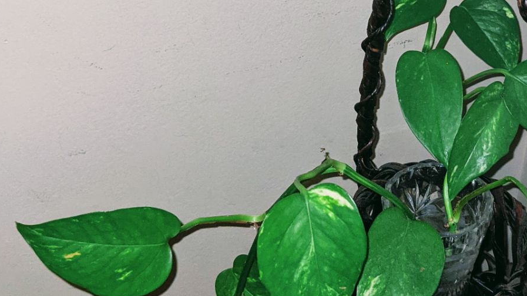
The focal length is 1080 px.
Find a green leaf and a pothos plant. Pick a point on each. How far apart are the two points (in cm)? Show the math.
Green leaf: pixel (107, 250), depth ≈ 71.4 cm
Pothos plant: pixel (338, 242), depth ≈ 68.2 cm
Offset in the image plane ≈ 15.3 cm
Depth offset = 71.4 - 68.2 = 3.2 cm
Total distance = √(offset in the image plane² + depth offset²) = √(15.3² + 3.2²) = 15.6 cm
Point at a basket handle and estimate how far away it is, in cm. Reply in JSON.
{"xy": [526, 12], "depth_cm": 66.2}
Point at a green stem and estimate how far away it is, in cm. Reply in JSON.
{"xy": [494, 187], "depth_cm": 74.9}
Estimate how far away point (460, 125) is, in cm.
74.1
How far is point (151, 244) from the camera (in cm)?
73.3
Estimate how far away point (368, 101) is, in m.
0.783
